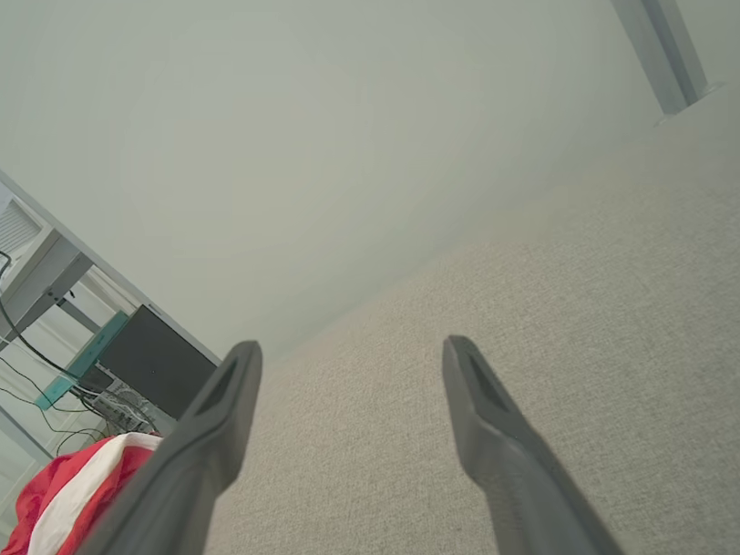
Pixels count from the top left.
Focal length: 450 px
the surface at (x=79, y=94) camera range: 29.2 inches
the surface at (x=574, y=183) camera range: 17.2 inches
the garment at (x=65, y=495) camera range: 17.1 inches
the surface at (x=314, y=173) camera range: 30.5 inches
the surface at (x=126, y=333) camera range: 66.3 inches
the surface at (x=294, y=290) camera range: 35.5 inches
